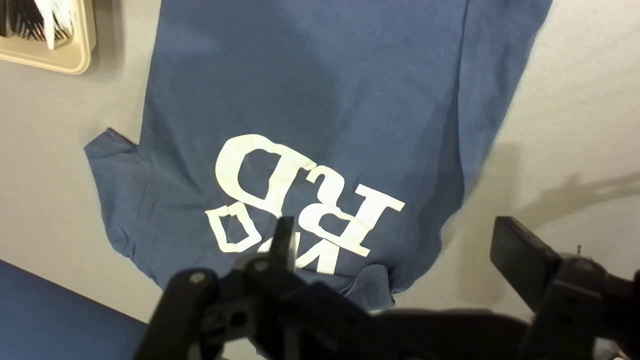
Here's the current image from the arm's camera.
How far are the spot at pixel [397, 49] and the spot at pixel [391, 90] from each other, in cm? 4.3cm
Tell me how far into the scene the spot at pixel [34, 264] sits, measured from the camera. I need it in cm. 65.1cm
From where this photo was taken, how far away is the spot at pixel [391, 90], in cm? 40.5cm
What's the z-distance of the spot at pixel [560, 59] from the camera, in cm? 36.3cm
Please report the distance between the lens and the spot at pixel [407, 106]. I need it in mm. 410mm
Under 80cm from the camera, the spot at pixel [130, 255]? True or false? True
